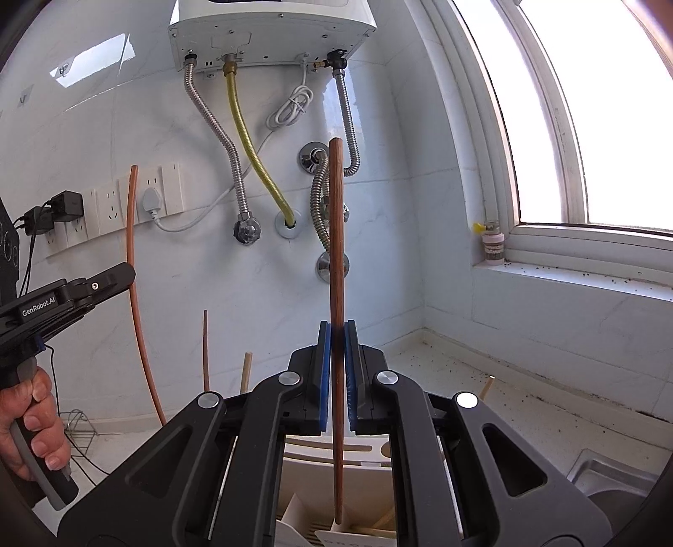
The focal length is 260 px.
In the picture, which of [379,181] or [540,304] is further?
[379,181]

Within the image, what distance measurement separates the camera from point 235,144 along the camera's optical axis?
15.09 inches

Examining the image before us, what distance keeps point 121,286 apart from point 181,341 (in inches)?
11.78

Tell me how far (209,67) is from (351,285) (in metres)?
0.52

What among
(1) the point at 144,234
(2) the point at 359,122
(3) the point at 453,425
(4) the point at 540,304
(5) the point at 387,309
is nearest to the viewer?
(3) the point at 453,425

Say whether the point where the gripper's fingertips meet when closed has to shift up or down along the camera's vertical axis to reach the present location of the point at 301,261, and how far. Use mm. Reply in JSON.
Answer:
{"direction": "up", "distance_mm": 43}

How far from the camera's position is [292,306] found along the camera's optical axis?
0.47 meters

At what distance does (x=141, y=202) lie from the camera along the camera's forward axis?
0.33m

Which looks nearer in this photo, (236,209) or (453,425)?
(453,425)

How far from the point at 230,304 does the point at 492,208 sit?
1.731ft

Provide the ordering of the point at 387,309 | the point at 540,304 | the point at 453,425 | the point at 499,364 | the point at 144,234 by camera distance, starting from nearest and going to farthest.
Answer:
the point at 453,425 → the point at 540,304 → the point at 144,234 → the point at 499,364 → the point at 387,309

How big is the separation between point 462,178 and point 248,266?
41.9 cm

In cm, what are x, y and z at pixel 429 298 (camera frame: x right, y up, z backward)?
(22.5, -7.7, -58.3)

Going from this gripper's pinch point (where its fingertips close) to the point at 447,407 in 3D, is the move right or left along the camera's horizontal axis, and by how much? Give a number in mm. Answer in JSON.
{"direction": "right", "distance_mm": 35}

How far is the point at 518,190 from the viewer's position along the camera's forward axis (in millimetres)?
395

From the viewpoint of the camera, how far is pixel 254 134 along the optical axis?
0.40 metres

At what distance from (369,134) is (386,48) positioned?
0.854ft

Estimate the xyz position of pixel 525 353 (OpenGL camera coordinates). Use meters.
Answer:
(0.341, -0.157, -0.350)

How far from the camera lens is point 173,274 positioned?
38.0 cm

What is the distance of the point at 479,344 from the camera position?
17.92 inches

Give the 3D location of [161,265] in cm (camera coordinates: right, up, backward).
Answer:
(-29.5, 0.0, -36.9)

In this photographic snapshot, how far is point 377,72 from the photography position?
48.0cm

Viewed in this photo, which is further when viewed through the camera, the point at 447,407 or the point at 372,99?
the point at 372,99

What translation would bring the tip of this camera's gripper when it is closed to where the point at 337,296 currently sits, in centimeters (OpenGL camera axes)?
(0.0, 2.1, 0.0)

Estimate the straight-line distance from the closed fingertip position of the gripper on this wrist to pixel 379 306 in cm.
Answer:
43.8

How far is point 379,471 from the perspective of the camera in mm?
141

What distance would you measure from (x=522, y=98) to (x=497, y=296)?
388 mm
